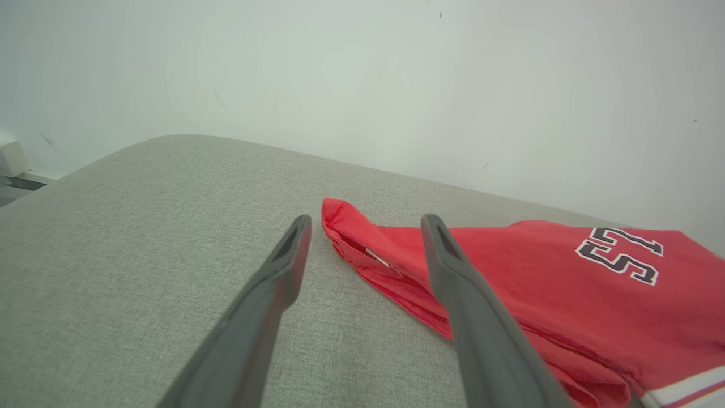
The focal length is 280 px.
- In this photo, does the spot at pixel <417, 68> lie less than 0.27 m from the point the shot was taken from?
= No
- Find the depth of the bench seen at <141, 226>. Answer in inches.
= 9.4
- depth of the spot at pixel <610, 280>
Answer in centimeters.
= 21.7
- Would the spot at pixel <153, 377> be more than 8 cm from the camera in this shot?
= Yes
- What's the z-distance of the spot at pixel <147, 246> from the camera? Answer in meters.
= 0.221
